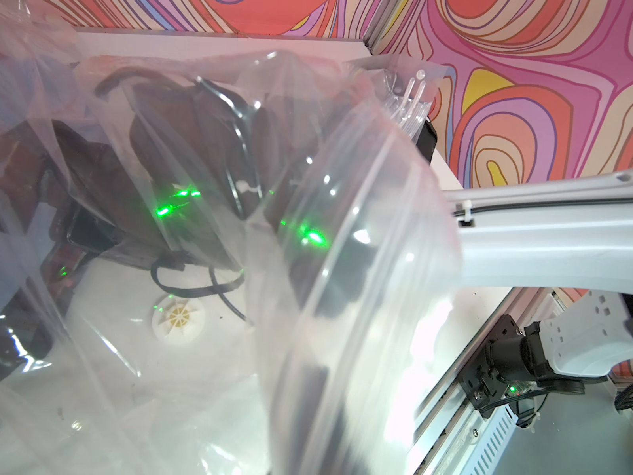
(1) Which is the far one, point (548, 72) or point (478, 59)?
A. point (548, 72)
B. point (478, 59)
Solution: B
(2) Q: distance between point (551, 347) and point (478, 59)?
A. 29.2 cm
B. 14.1 cm
C. 60.5 cm
Solution: C
(3) In this image, which is closer: point (551, 347) or point (599, 49)?
A. point (599, 49)
B. point (551, 347)
Solution: B
(4) What's the z-distance of point (524, 227) from the camera?
A. 15.3 cm
B. 8.2 cm
Solution: A
(5) Depth of point (592, 107) from the viewer?
A. 78.8 cm
B. 50.1 cm
Solution: B
